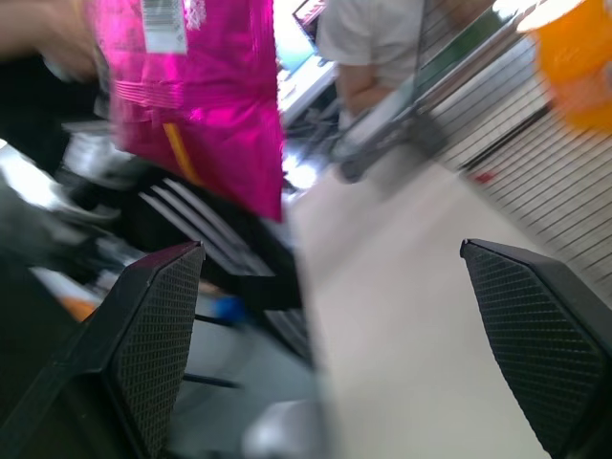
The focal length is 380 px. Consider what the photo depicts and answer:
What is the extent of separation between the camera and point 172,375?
0.08 meters

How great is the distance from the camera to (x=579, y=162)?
1.026 feet

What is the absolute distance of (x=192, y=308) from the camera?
91 mm

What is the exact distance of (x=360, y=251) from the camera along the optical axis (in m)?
0.43

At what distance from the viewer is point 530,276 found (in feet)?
0.24

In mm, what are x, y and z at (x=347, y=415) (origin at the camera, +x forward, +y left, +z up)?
(284, -34, -142)

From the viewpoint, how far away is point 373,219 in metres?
0.46

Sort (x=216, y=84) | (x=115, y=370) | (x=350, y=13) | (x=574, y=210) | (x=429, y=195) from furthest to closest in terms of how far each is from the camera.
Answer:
(x=350, y=13), (x=429, y=195), (x=574, y=210), (x=216, y=84), (x=115, y=370)

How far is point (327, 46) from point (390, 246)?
660 millimetres

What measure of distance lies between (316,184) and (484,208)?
0.43 m

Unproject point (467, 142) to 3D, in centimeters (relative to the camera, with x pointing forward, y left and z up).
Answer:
(43.8, -19.1, 10.0)

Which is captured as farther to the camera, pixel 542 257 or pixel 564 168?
pixel 564 168

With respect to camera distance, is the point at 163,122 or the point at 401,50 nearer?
the point at 163,122

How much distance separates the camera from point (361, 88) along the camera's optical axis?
0.91 meters

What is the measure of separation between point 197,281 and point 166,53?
0.448ft

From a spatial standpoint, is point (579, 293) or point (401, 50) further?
point (401, 50)

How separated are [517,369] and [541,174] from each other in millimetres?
313

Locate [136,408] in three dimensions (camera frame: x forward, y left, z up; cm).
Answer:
(6.1, 2.7, -3.0)

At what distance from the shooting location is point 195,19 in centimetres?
16.9

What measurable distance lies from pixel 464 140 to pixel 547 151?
0.11 m

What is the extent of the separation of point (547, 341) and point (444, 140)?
17.56 inches

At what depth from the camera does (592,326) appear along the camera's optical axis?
0.198 ft

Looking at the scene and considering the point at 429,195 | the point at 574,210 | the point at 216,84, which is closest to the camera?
the point at 216,84
